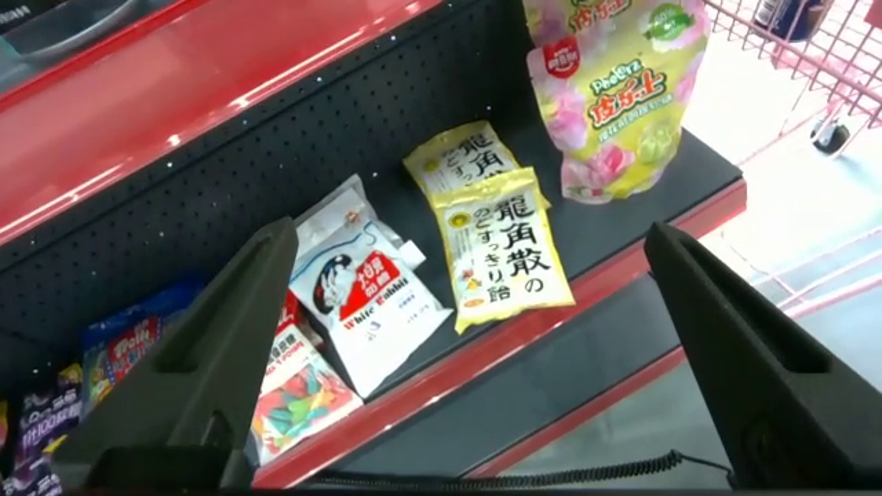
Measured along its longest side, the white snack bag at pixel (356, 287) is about 17.9 cm.
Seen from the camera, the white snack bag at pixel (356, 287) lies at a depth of 52.8 cm.
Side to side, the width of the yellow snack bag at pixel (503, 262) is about 12.2 cm.
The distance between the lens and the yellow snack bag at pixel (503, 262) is 51.6 cm.
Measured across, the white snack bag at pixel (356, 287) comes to 11.6 cm.
